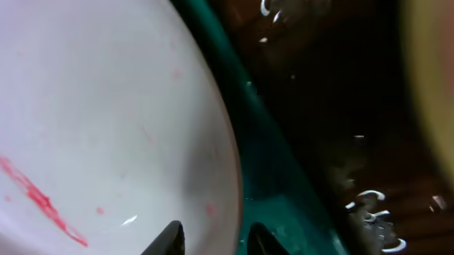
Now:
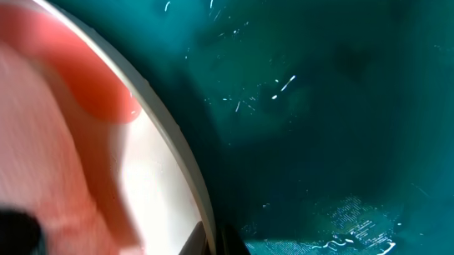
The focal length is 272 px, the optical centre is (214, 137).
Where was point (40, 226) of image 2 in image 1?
out of view
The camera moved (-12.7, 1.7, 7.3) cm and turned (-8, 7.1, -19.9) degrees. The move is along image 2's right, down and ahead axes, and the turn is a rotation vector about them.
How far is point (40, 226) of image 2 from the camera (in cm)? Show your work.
In image 1: out of view, so can't triangulate
Depth by eye ≈ 12.8 cm
